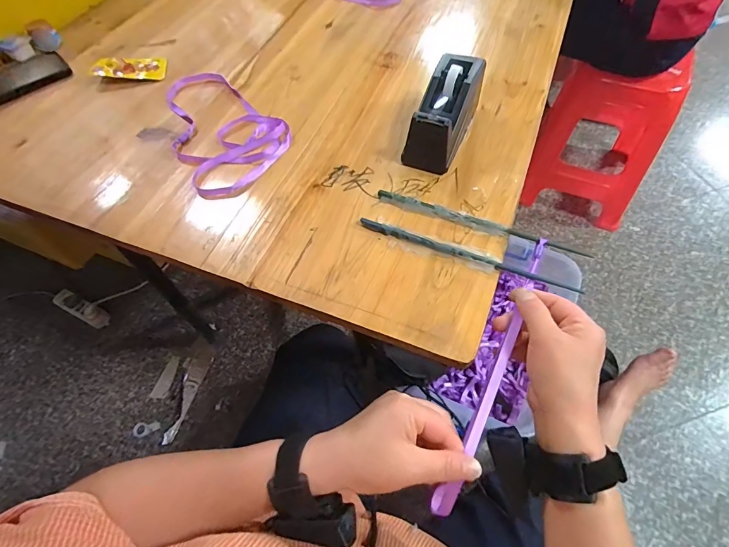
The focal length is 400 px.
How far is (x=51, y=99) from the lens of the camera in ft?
2.092

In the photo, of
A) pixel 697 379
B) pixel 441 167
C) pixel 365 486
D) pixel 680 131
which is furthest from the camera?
pixel 680 131

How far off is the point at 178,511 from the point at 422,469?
0.201m

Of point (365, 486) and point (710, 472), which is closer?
point (365, 486)

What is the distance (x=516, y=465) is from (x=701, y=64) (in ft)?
7.813

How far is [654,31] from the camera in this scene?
0.887 metres

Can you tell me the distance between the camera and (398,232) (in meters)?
0.434

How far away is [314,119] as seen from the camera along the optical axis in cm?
55.8

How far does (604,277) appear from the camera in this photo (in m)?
1.238

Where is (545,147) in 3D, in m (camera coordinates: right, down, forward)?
(0.568, -0.396, 1.244)

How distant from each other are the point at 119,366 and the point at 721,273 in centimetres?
187.2

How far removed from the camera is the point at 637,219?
1357 mm

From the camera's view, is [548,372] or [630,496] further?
[630,496]

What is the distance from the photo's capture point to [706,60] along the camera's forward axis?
6.097ft

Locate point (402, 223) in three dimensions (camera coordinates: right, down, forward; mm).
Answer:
(43, -57, 447)

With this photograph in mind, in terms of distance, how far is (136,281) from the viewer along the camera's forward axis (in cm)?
123.8

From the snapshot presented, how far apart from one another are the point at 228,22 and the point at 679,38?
0.972 metres

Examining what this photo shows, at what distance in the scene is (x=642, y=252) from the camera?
1287mm

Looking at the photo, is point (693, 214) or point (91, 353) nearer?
point (91, 353)

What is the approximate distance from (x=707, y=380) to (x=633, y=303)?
262mm

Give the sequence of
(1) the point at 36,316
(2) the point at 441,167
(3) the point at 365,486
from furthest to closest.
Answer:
(1) the point at 36,316, (2) the point at 441,167, (3) the point at 365,486

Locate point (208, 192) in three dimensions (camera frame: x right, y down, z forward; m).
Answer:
(-0.189, -0.097, 0.479)

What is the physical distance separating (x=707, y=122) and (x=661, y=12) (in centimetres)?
113.9
